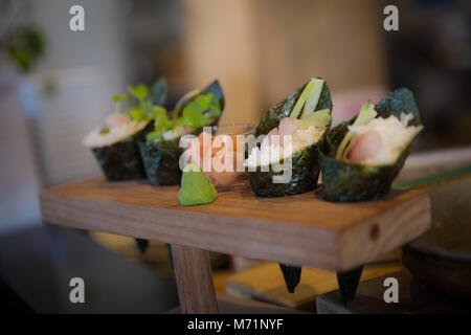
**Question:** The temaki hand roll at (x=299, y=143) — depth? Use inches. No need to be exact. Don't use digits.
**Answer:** Nineteen inches.

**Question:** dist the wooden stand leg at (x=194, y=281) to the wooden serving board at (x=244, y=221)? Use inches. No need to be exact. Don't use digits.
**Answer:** Three inches.

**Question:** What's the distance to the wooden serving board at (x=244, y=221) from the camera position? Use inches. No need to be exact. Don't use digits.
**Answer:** Eighteen inches.

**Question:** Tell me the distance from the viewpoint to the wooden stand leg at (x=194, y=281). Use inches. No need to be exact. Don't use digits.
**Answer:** Twenty inches.

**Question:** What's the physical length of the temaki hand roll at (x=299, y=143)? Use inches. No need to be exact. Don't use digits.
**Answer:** Five inches.

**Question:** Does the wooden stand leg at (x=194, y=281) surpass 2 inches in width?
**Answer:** Nope.

